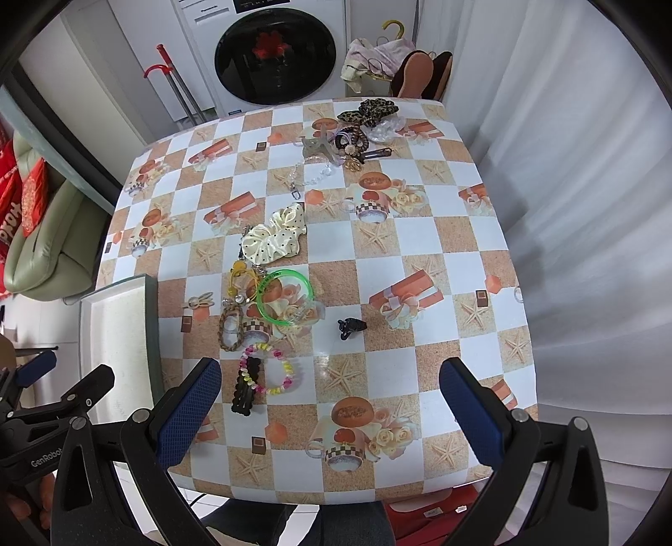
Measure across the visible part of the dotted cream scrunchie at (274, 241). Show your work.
Real size ≈ 9.6 cm
Opposite edges: (242, 251), (305, 224)
Size in the image = √((305 − 242)² + (251 − 224)²) = 69 px
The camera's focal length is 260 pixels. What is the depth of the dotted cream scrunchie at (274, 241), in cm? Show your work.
Depth = focal length × real size ÷ size in the image = 260 × 9.6 ÷ 69 = 36.2 cm
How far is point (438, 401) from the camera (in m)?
0.295
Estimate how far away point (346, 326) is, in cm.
31.9
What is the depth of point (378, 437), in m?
0.286
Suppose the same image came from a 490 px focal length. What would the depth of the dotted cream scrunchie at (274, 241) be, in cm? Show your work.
Depth = focal length × real size ÷ size in the image = 490 × 9.6 ÷ 69 = 68.2 cm
